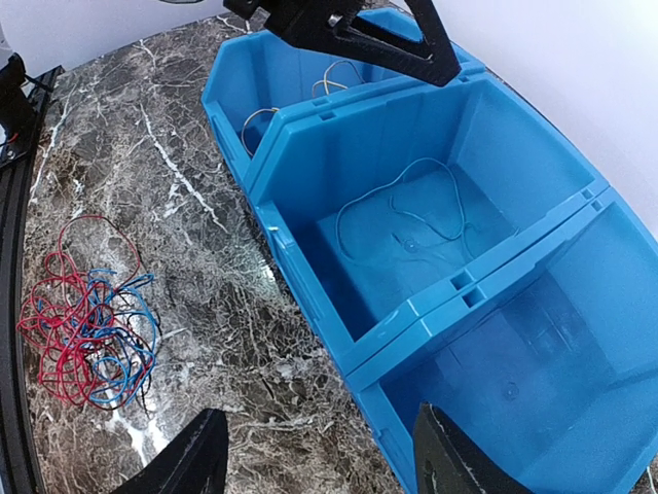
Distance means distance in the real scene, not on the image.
spatial distance the spot at x=79, y=165 to the spot at x=406, y=454: 465 mm.
spatial distance the spot at x=264, y=283 to the spot at x=223, y=30: 514 mm.
spatial distance the spot at x=103, y=43 to the spot at x=459, y=357: 812 mm.
depth of the spot at x=174, y=460: 64 mm.
deeper of the spot at x=223, y=30 and the spot at x=79, y=165: The spot at x=223, y=30.
